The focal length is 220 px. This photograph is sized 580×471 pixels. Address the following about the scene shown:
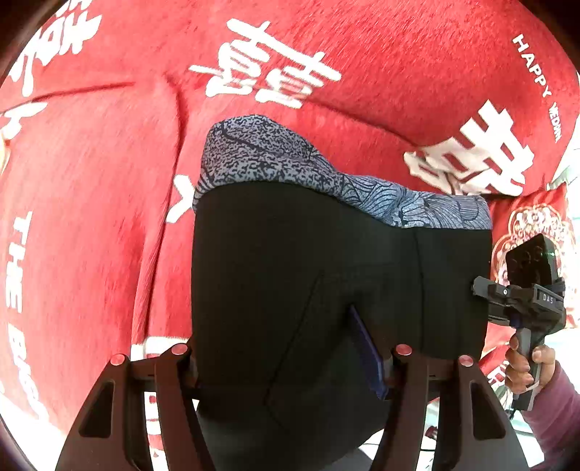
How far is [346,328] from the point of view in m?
0.103

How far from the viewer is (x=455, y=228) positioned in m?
0.154

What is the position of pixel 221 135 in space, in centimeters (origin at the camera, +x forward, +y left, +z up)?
(9.7, 3.5, 5.5)

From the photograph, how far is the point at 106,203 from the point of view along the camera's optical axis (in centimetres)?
16.0

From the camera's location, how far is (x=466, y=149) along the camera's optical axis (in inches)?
10.94

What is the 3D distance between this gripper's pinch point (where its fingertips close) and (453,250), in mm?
142

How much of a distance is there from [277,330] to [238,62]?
28.1 cm

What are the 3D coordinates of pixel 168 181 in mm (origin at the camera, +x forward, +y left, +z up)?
(204, 130, 69)

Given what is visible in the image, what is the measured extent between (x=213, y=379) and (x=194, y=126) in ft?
0.878

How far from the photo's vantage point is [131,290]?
167mm

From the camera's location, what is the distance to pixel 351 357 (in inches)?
3.92

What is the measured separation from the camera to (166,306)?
0.590ft

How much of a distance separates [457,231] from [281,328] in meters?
0.168

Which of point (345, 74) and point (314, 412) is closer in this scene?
point (314, 412)

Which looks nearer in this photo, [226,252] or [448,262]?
[226,252]

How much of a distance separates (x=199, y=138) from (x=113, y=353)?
248 mm

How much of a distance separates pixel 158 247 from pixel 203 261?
14.1 cm

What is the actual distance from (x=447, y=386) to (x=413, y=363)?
0.80 inches

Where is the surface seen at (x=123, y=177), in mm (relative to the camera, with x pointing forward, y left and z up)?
(173, 172, 71)

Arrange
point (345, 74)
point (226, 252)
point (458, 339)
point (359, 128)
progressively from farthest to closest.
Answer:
1. point (359, 128)
2. point (345, 74)
3. point (458, 339)
4. point (226, 252)

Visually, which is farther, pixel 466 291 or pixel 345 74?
pixel 345 74

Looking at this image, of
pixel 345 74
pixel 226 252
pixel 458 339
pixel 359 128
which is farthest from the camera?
pixel 359 128

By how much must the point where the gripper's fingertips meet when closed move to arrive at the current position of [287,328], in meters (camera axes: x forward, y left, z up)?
(-0.044, 0.001, 0.001)

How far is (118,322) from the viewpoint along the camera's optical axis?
15.3cm

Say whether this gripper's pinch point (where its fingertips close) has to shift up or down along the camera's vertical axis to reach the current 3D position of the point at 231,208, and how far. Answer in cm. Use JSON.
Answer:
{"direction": "up", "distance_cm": 5.1}

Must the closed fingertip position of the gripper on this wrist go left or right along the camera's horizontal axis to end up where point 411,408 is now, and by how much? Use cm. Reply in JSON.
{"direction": "right", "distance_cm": 3.5}

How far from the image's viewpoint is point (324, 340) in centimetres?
9.5
